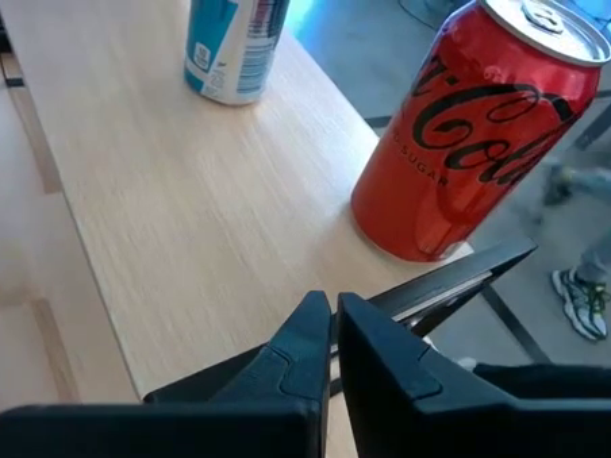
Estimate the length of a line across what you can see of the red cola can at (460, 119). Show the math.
Physical size ≈ 6.1 cm
Opposite edges: (408, 92), (539, 162)
Size in the image = √((539 - 408)² + (162 - 92)²) = 149 px
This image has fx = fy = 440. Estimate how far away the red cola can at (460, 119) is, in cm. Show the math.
Distance from the camera = focal length × physical size / size in the image = 440 × 6.1 / 149 = 18.0 cm
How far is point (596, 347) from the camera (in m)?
1.590
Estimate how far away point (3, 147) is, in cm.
38.3
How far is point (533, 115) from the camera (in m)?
0.160
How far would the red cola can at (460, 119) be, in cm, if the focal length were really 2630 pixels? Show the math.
Distance from the camera = focal length × physical size / size in the image = 2630 × 6.1 / 149 = 107.7 cm
